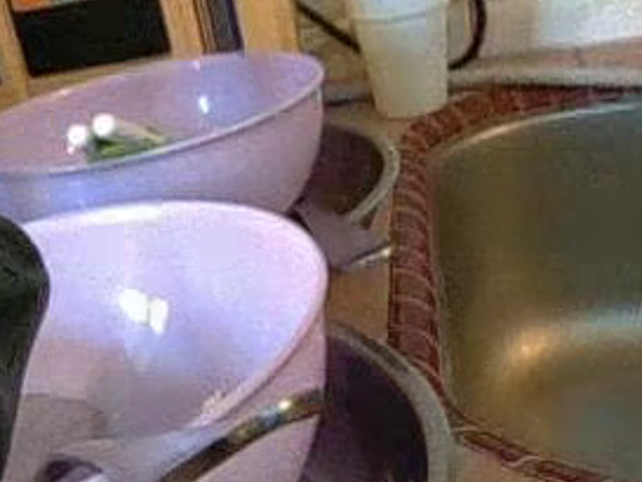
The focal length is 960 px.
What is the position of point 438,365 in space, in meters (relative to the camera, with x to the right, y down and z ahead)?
(0.037, 0.039, 0.300)

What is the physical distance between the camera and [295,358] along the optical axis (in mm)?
169

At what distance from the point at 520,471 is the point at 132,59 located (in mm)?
281

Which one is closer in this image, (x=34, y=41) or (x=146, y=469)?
(x=146, y=469)

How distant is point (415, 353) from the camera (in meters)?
0.299

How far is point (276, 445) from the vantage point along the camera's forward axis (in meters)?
0.173

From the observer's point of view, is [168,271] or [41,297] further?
[168,271]

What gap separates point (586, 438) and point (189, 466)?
0.378 m

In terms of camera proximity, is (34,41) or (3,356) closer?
(3,356)

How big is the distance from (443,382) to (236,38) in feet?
0.687

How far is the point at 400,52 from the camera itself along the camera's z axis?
485 millimetres

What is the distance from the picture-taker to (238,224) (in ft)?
0.782

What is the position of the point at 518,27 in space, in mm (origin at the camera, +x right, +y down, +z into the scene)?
(120, -131, 578)

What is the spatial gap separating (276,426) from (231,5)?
30.2 cm

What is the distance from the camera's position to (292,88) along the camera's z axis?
1.263 feet

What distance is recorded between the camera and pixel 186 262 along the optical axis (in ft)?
0.805

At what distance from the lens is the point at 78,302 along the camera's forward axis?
9.90 inches

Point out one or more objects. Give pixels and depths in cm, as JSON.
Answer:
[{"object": "spoon", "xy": [170, 457], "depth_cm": 14.4}]
